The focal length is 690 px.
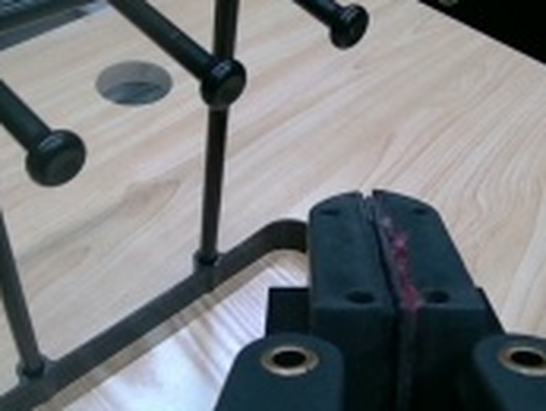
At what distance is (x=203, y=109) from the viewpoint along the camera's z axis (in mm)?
445

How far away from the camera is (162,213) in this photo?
0.380m

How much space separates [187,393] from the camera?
0.970ft

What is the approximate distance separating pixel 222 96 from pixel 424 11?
1.441 feet

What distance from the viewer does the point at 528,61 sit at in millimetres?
518

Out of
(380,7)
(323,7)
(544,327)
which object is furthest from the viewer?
(380,7)

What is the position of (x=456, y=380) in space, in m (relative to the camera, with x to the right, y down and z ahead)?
(0.022, 0.021, 0.080)

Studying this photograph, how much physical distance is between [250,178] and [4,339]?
0.160 meters

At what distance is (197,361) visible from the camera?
0.306 metres

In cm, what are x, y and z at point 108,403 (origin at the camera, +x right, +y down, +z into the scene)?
(-6.9, 8.3, 29.0)

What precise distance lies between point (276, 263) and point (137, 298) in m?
0.071

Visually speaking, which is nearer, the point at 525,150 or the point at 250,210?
the point at 250,210

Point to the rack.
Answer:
(86,23)

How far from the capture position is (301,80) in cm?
47.5

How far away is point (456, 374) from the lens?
80mm

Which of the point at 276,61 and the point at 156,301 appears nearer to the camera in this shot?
the point at 156,301

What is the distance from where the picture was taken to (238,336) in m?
0.318

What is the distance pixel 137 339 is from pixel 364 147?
19.7cm
